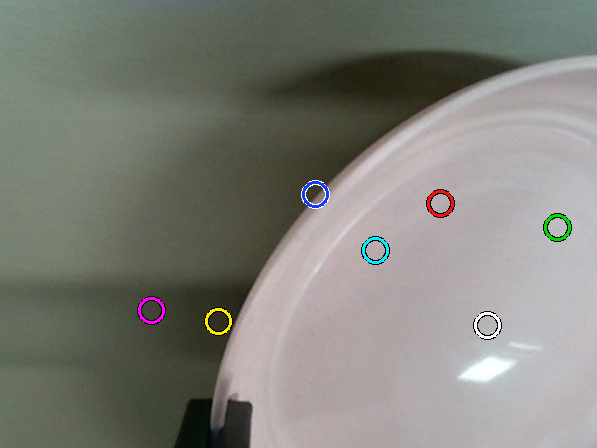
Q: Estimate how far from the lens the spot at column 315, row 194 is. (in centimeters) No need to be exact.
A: 18 cm
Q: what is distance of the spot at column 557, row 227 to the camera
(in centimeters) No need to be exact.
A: 17 cm
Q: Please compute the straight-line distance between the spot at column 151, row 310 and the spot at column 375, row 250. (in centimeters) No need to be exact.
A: 8 cm
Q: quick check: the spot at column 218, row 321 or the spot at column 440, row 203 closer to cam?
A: The spot at column 440, row 203
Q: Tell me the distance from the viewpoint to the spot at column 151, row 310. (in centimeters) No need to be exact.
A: 19 cm
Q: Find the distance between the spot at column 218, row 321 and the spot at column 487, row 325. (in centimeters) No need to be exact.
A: 9 cm
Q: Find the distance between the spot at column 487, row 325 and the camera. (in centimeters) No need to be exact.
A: 18 cm
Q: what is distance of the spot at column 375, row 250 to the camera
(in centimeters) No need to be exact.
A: 16 cm
